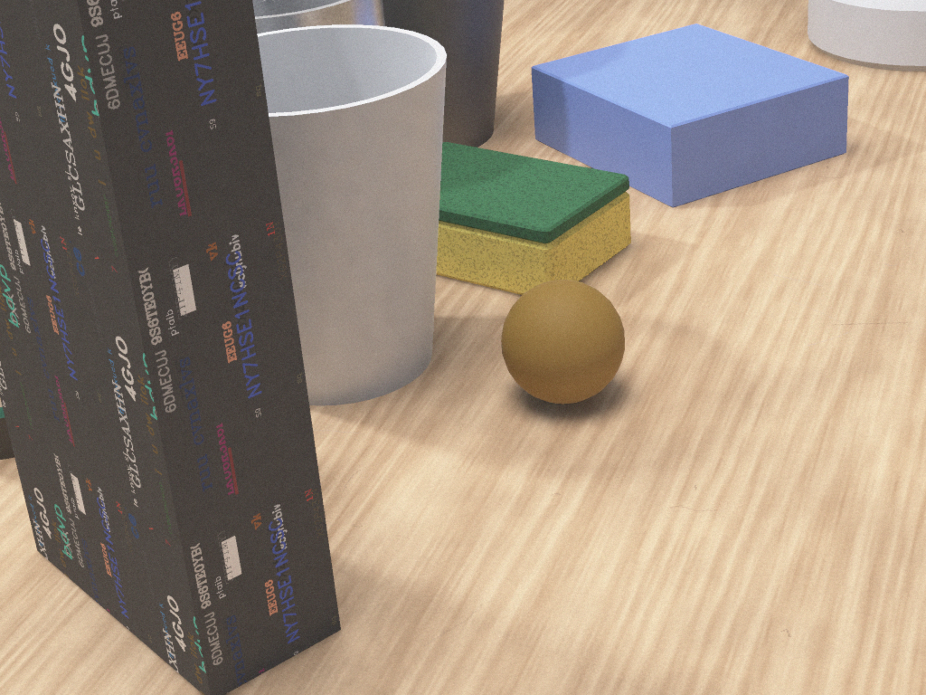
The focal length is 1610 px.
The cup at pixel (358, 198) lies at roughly 19.4 inches from the camera.
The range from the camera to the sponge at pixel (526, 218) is 23.0 inches.
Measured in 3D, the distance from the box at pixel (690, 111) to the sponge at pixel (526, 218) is 4.3 inches.
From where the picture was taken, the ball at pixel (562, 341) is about 19.6 inches away.
